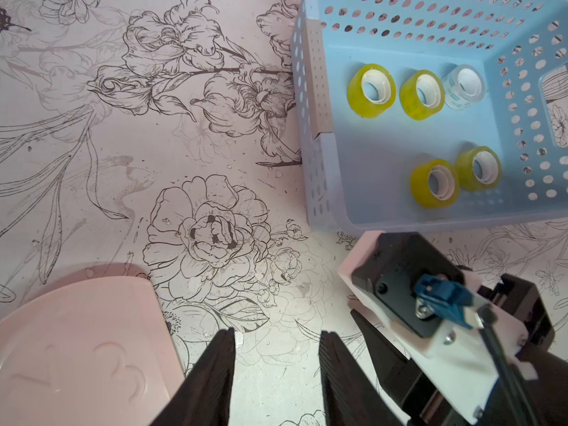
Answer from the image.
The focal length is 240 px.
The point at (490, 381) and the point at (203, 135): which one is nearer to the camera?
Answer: The point at (490, 381)
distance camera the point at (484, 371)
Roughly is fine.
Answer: 12 centimetres
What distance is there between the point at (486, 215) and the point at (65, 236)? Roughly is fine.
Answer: 42 centimetres
